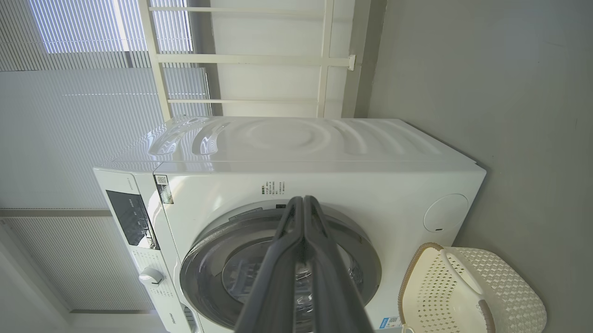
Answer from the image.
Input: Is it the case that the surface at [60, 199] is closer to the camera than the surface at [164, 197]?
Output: no
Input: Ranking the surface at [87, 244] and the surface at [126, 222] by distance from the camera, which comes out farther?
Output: surface at [87, 244]
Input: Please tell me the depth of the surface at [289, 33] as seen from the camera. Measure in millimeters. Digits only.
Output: 1000
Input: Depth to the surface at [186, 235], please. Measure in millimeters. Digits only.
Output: 409
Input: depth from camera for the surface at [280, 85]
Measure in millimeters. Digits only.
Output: 1078
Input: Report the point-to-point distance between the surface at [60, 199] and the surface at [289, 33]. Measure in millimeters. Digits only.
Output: 1596
